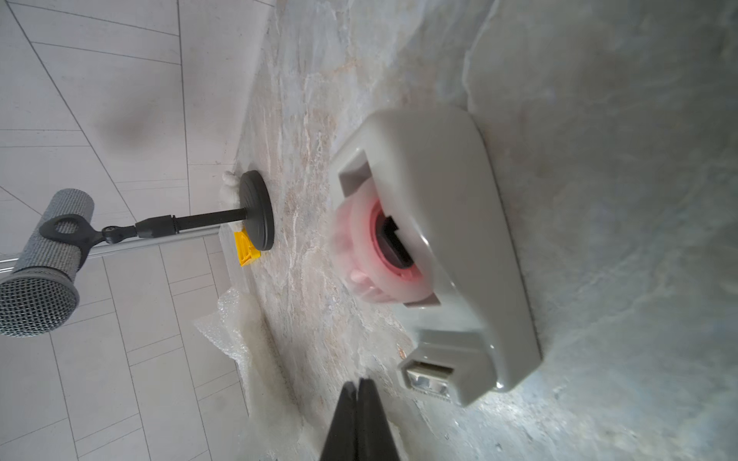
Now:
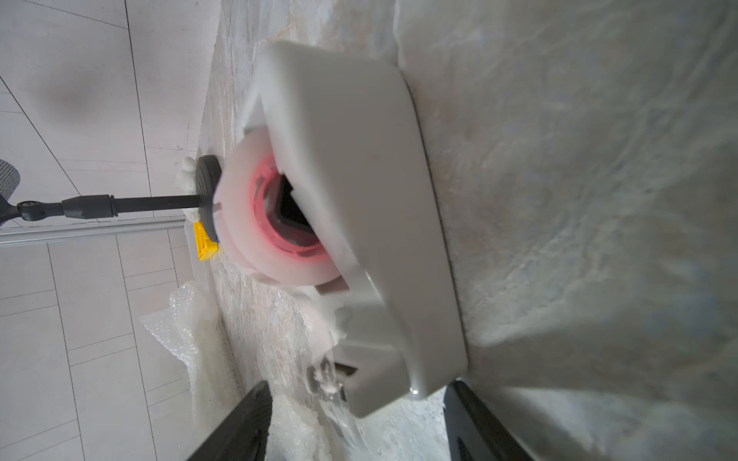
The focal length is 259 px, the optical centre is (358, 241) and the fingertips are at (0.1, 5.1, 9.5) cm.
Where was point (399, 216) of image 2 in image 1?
[481, 244]
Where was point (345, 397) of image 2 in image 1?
[446, 391]
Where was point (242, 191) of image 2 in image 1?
[362, 231]
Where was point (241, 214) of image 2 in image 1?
[363, 249]
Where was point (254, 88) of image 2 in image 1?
[357, 145]
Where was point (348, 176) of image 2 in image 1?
[443, 217]
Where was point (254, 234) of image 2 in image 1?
[369, 263]
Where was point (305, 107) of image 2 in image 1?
[408, 164]
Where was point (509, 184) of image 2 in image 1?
[580, 216]
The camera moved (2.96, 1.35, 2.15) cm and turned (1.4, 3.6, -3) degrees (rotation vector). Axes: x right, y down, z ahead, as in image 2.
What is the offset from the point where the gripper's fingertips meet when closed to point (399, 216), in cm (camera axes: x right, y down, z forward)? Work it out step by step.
Match in image 1: (481, 244)
Lens distortion: small
Without the rotation = (481, 244) rotated by (-1.4, -3.6, 3) degrees = (461, 256)
Parallax in x = 461 - 399 = 62 px
Pixels from centre = 461 - 358 = 103 px
Depth = (focal length * move right - pixels from centre * move ahead) / parallax = (259 * 2.96 - 103 * 2.15) / 62 = (766.64 - 221.45) / 62 = 545.19 / 62 = 8.8 cm
Right of the camera = (x - centre x) * depth / focal length = (399 - 358) * 8.8 / 259 = 1.4 cm
Down from the camera = (y - centre y) * depth / focal length = (216 - 241) * 8.8 / 259 = -0.8 cm
Offset = (right, down, depth) - fingertips = (1.4, -0.8, 8.8) - (0.1, 5.1, 9.5) = (1.3, -5.9, -0.7) cm
Between the fingers? no
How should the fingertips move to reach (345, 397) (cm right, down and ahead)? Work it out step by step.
Match in image 1: (446, 391)
Lens distortion: small
Without the rotation = (446, 391) rotated by (-1.4, -3.6, 3) degrees = (421, 401)
Parallax in x = 421 - 345 = 76 px
Pixels from centre = 421 - 358 = 63 px
Depth = (focal length * move right - pixels from centre * move ahead) / parallax = (259 * 2.96 - 63 * 2.15) / 76 = (766.64 - 135.45) / 76 = 631.19 / 76 = 8.3 cm
Right of the camera ≈ -0.4 cm
Down from the camera ≈ 4.7 cm
Offset = (right, down, depth) - fingertips = (-0.4, 4.7, 8.3) - (0.1, 5.1, 9.5) = (-0.5, -0.4, -1.2) cm
Between the fingers? yes
